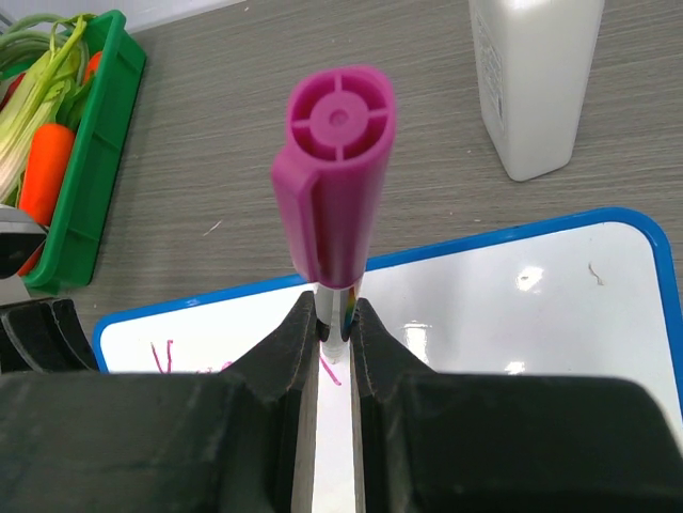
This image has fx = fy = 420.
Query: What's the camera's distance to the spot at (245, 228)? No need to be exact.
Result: 16 in
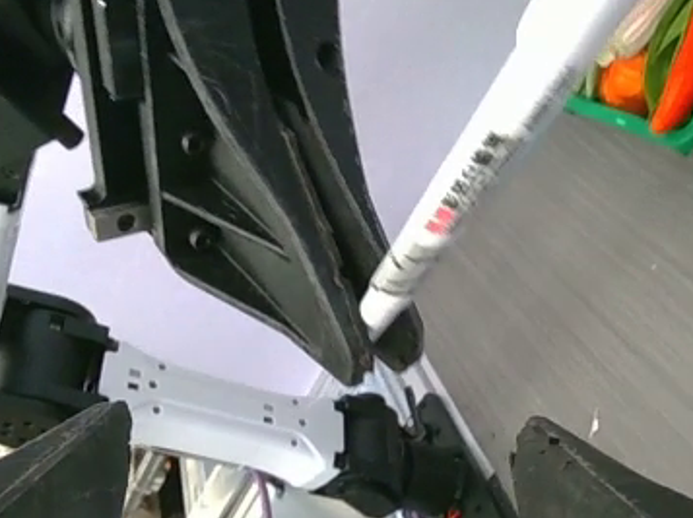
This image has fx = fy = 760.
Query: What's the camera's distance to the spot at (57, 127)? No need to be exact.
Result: 12 in
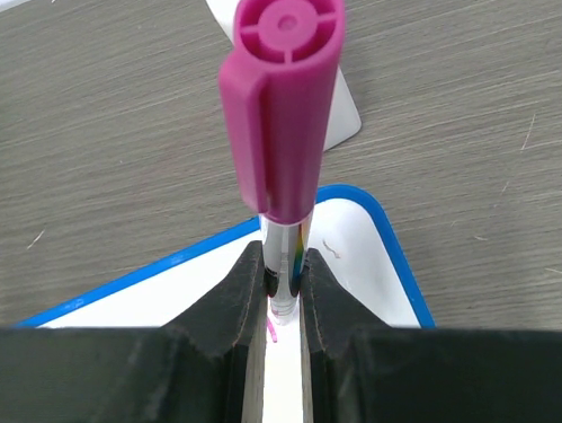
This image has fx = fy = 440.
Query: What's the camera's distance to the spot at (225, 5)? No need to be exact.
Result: 8 in
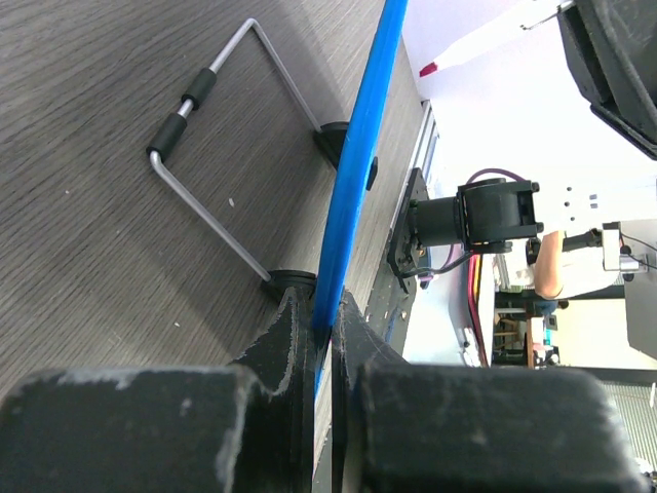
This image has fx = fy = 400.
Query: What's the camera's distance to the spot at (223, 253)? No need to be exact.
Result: 9 in
